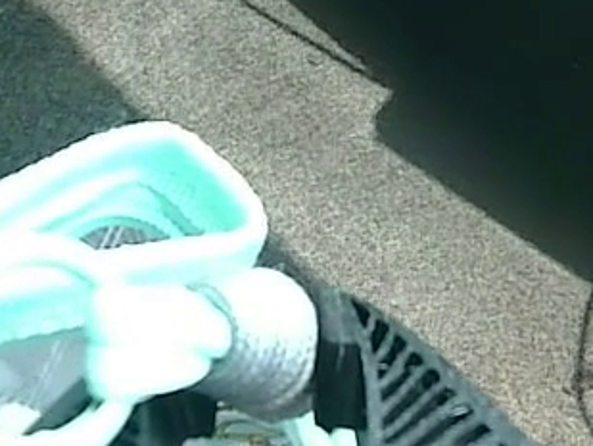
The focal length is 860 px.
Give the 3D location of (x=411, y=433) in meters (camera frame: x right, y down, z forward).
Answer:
(0.013, 0.024, 0.100)

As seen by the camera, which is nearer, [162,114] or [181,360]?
[181,360]

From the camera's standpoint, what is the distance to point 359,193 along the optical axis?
0.266m

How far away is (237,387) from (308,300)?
17 millimetres

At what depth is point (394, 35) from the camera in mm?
276

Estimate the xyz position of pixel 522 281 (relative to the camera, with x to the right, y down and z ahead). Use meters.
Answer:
(0.070, 0.018, 0.263)

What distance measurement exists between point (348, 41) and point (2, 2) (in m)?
0.107

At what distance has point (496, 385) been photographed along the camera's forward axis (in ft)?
0.842

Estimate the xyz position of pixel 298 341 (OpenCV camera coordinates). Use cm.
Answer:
(0.0, 1.5, 11.4)

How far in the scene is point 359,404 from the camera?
0.369ft

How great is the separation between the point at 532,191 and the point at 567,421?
0.071 m

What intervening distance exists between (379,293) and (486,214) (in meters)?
0.042

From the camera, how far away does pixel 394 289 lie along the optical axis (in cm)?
26.0

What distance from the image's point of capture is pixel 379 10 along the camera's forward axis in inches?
10.90

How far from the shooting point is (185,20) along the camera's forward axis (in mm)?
273

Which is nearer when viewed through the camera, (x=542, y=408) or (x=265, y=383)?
(x=265, y=383)

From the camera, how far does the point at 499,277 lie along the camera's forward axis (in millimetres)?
263

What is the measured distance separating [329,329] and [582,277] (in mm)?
168

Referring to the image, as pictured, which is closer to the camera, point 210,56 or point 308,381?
point 308,381

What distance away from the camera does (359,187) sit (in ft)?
0.873

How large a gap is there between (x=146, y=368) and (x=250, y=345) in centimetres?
1.7
